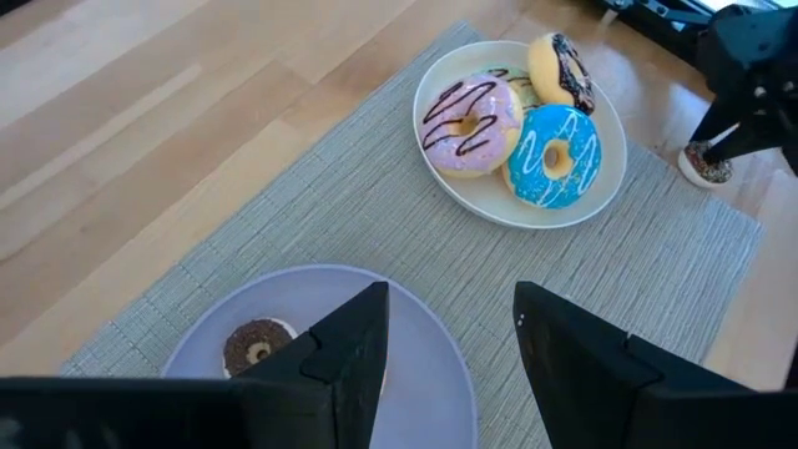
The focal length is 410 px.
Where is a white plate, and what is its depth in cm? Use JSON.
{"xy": [499, 203], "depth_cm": 33.2}
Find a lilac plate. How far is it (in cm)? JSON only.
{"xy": [412, 376], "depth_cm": 27.3}
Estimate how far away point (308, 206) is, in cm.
31.8
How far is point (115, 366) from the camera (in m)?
0.258
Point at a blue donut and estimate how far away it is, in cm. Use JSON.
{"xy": [555, 154], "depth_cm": 32.1}
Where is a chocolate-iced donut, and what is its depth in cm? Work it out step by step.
Location: (560, 67)
Endpoints: (541, 36), (571, 103)
Span in pixels = √((571 − 541)² + (103 − 36)²) = 73 px
True span ≈ 6.2 cm
Distance from the camera = focal length × true span ÷ span in pixels = 410 × 6.2 ÷ 73 = 34.8 cm
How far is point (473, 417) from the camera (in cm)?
25.4
